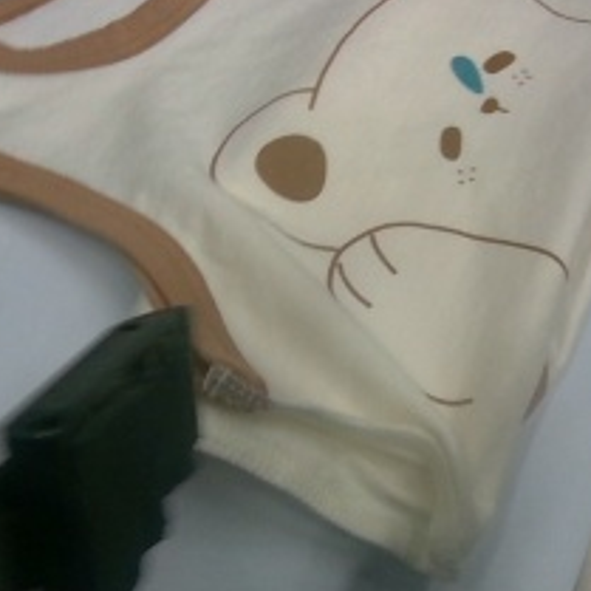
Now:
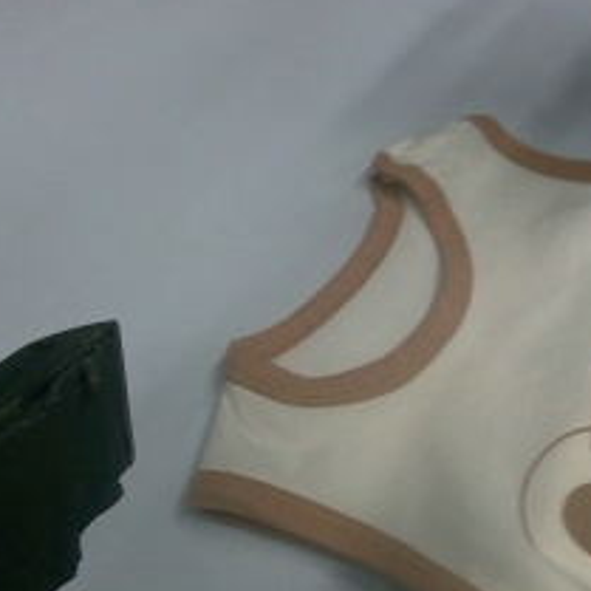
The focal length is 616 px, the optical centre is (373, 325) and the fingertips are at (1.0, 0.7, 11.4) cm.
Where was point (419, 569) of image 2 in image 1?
[81, 196]
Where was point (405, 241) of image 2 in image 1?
out of view
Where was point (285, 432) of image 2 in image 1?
out of view
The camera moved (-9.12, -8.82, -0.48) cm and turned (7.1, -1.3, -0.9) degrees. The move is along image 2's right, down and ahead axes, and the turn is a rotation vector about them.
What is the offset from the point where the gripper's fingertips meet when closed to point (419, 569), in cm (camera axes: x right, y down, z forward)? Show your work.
In image 1: (81, 196)
Lens distortion: small
Corrected for the turn = (81, 196) rotated by (-7.1, 1.3, 0.9) degrees = (104, 271)
Shift in x = 104 - 419 = -315 px
Pixels from centre = 104 - 373 = -269 px
Depth = (focal length * move right - pixels from centre * move ahead) / shift = (616 * (-9.12) - (-269) * (-0.48)) / (-315) = (-5617.92 - 129.12) / (-315) = -5747.04 / (-315) = 18.2 cm
Right of the camera = (x - centre x) * depth / focal length = (419 - 373) * 18.2 / 616 = 1.4 cm
Down from the camera = (y - centre y) * depth / focal length = (569 - 325) * 18.2 / 616 = 7.2 cm
Offset = (right, down, depth) - fingertips = (1.4, 7.2, 18.2) - (1.0, 0.7, 11.4) = (0.4, 6.5, 6.8) cm
If I closed now, would that point be between the fingertips? no
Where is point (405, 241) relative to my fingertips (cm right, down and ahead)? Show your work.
In image 1: out of view, so can't triangulate
Estimated depth ~ 25.8 cm
Right of the camera = (x - centre x) * depth / focal length = (405 - 373) * 25.8 / 616 = 1.3 cm
Down from the camera = (y - centre y) * depth / focal length = (241 - 325) * 25.8 / 616 = -3.5 cm
Offset = (right, down, depth) - fingertips = (1.3, -3.5, 25.8) - (1.0, 0.7, 11.4) = (0.3, -4.2, 14.4) cm
If I closed now, would that point be between the fingertips? no
